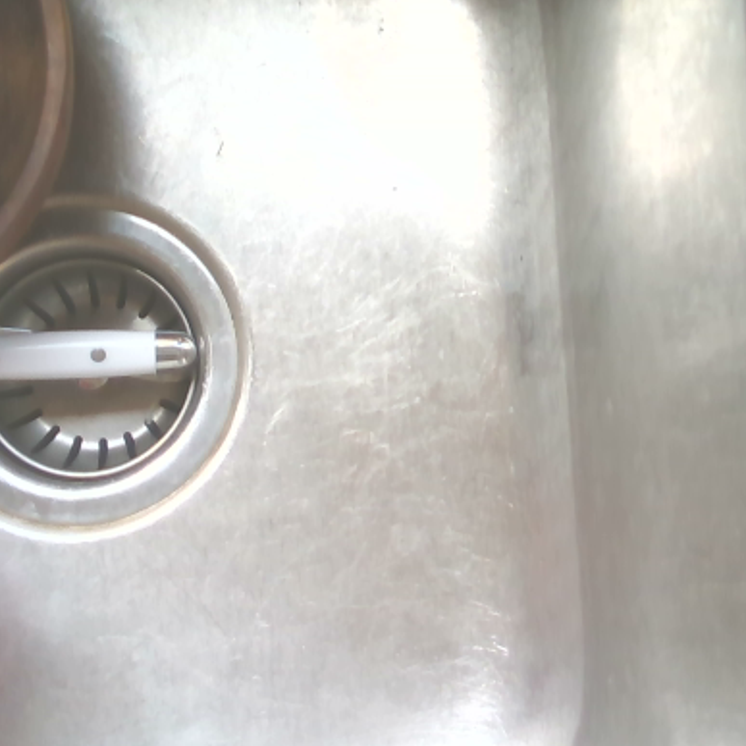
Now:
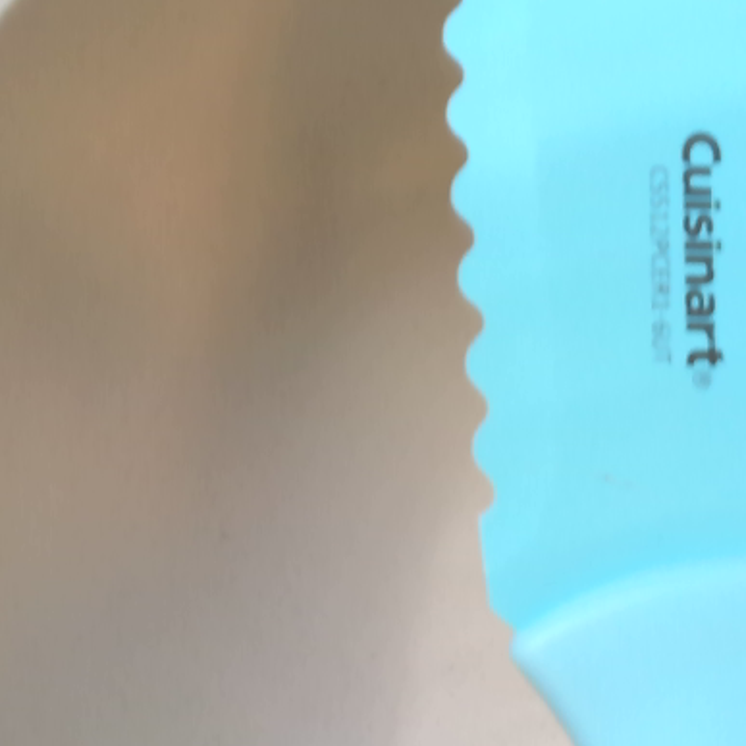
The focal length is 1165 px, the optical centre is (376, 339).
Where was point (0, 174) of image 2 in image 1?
out of view
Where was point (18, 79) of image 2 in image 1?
out of view
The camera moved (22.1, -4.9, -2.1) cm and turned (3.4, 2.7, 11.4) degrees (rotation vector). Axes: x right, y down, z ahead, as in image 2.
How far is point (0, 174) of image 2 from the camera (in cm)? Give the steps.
Match in image 1: out of view, so can't triangulate
Estimated depth ≈ 16.2 cm
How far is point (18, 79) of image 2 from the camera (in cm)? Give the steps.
Match in image 1: out of view, so can't triangulate
Estimated depth ≈ 15.7 cm
